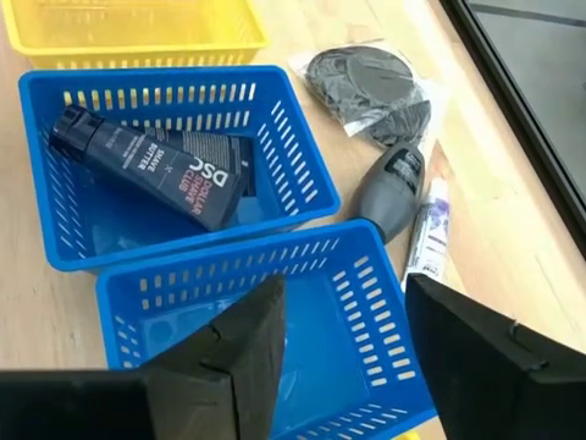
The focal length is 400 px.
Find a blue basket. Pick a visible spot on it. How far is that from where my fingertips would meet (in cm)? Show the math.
Where the fingertips would meet: pixel (345, 290), depth: about 10.9 cm
Blue basket: pixel (108, 226), depth: about 23.7 cm
Forward = object depth - fingertip depth = 23.7 - 10.9 = 12.8 cm
Right of the fingertips: about -13.0 cm
Down from the fingertips: about -1.6 cm
Total distance = sqrt(forward^2 + right^2 + down^2) = sqrt(12.8^2 + (-13.0)^2 + (-1.6)^2) = 18.3 cm
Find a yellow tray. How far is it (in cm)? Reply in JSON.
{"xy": [73, 34], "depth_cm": 28.6}
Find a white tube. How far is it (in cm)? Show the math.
Location: (425, 263)
Edge pixels: (412, 232), (447, 239)
Size in pixels = sqrt((447 - 412)^2 + (239 - 232)^2) = 36 px
True size: about 2.8 cm
Distance from the camera = focal length * true size / size in pixels = 400 * 2.8 / 36 = 31.1 cm
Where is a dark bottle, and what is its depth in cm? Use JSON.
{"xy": [111, 147], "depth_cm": 20.7}
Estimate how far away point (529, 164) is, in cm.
41.8
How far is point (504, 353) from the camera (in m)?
0.062
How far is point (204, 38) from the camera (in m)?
0.327
